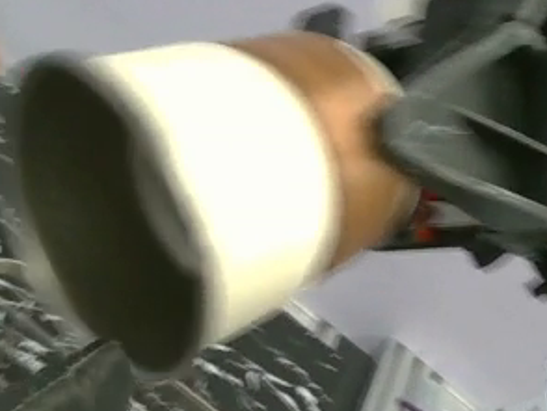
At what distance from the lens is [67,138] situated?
0.585ft

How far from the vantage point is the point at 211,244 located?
0.144m

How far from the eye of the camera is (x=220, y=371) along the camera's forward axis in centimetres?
69.6

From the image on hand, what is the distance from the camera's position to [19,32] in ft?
3.041

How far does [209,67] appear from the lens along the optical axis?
0.160 metres

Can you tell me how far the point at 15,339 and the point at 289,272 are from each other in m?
0.490

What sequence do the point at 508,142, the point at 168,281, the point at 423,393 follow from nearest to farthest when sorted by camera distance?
the point at 168,281 < the point at 508,142 < the point at 423,393

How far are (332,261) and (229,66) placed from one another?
2.08 inches

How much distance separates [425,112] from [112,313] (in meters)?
0.096

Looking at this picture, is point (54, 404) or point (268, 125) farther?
point (268, 125)

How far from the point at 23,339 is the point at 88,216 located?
45.1 cm

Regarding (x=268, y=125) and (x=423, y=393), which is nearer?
(x=268, y=125)

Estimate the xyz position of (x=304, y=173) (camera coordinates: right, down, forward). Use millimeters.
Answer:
(7, -7, 162)

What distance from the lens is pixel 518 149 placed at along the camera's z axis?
0.731 feet

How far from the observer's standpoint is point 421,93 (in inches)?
7.59

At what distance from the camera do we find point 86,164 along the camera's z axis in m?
0.184

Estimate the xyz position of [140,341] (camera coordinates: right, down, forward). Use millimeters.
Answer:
(-31, 33, 175)

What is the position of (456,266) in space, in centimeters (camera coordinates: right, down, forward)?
(21.7, 7.3, 83.9)

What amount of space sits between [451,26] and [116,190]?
0.149 metres

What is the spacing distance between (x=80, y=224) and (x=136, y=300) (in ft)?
0.079

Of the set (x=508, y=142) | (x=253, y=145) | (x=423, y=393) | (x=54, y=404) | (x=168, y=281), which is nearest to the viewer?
(x=54, y=404)

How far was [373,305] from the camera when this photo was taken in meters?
0.895
